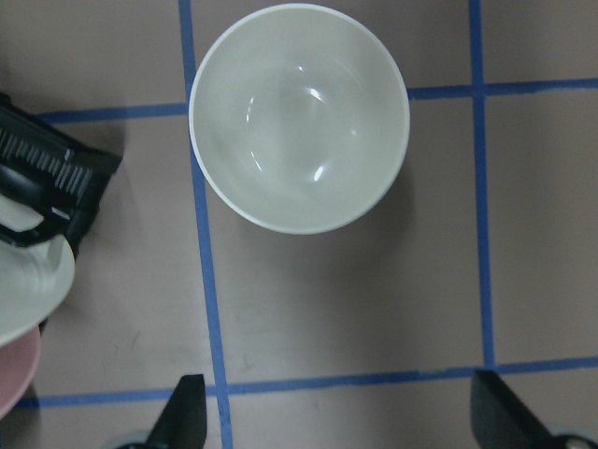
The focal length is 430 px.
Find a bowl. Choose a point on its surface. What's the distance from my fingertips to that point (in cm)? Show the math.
Where the fingertips would meet: pixel (335, 381), depth: about 16.0 cm
Bowl: pixel (300, 103), depth: about 35.6 cm
Ahead = object depth - fingertip depth = 35.6 - 16.0 = 19.6 cm
Right of the fingertips: about -1.3 cm
Down from the fingertips: about -15.8 cm
Distance = sqrt(ahead^2 + right^2 + down^2) = sqrt(19.6^2 + (-1.3)^2 + (-15.8)^2) = 25.2 cm
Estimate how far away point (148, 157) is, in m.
0.366
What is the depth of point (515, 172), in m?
0.371
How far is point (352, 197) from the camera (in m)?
0.325
